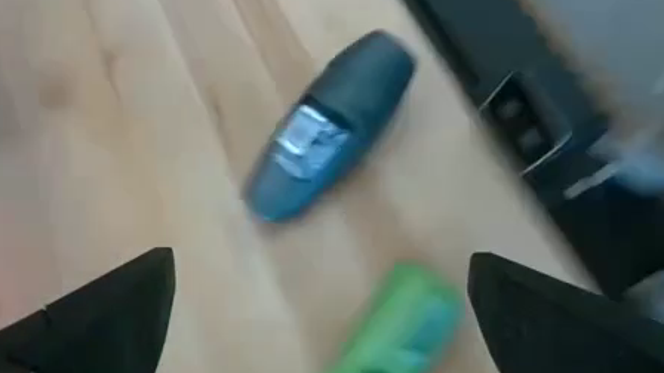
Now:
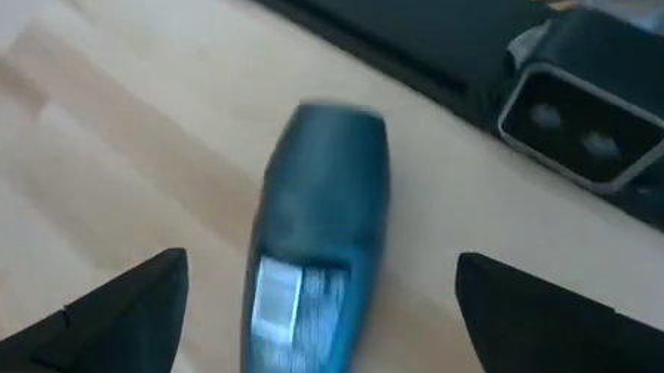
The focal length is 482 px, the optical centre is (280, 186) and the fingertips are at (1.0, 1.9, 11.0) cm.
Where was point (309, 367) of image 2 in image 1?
[300, 172]
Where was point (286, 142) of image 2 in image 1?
[353, 48]
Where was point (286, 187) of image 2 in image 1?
[340, 70]
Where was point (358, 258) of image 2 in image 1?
[362, 127]
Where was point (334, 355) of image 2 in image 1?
[318, 178]
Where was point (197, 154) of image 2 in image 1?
[287, 33]
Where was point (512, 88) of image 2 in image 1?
[499, 82]
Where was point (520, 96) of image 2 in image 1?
[500, 90]
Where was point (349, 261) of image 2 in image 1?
[356, 125]
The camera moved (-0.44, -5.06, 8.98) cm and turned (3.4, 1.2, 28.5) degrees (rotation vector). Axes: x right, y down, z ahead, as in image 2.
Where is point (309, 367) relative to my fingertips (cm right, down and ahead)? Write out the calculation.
Same point in image 1: (300, 172)
Lens distortion: small
Without the rotation = (300, 172) rotated by (-3.4, -1.2, -28.5) degrees = (288, 194)
Parallax in y = 194 − 367 = -173 px
Pixels from centre = 194 − 186 = 8 px
Depth = (focal length × move down − pixels from centre × move ahead) / parallax = (482 × (-5.06) − 8 × 8.98) / (-173) = (-2438.92 − 71.84) / (-173) = -2510.76 / (-173) = 14.5 cm
Right of the camera = (x − centre x) × depth / focal length = (309 − 280) × 14.5 / 482 = 0.9 cm
Down from the camera = (y − centre y) × depth / focal length = (367 − 186) × 14.5 / 482 = 5.4 cm
Offset = (right, down, depth) − fingertips = (0.9, 5.4, 14.5) − (1.0, 1.9, 11.0) = (-0.1, 3.5, 3.5) cm
Between the fingers? no
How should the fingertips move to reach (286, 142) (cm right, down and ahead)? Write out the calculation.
Same point in image 1: (353, 48)
Lens distortion: small
Without the rotation = (353, 48) rotated by (-3.4, -1.2, -28.5) degrees = (276, 62)
Parallax in y = 62 − 142 = -80 px
Pixels from centre = 62 − 186 = -124 px
Depth = (focal length × move down − pixels from centre × move ahead) / parallax = (482 × (-5.06) − (-124) × 8.98) / (-80) = (-2438.92 − (-1113.52)) / (-80) = -1325.4 / (-80) = 16.6 cm
Right of the camera = (x − centre x) × depth / focal length = (286 − 280) × 16.6 / 482 = 0.2 cm
Down from the camera = (y − centre y) × depth / focal length = (142 − 186) × 16.6 / 482 = -1.5 cm
Offset = (right, down, depth) − fingertips = (0.2, -1.5, 16.6) − (1.0, 1.9, 11.0) = (-0.8, -3.4, 5.6) cm
Between the fingers? no
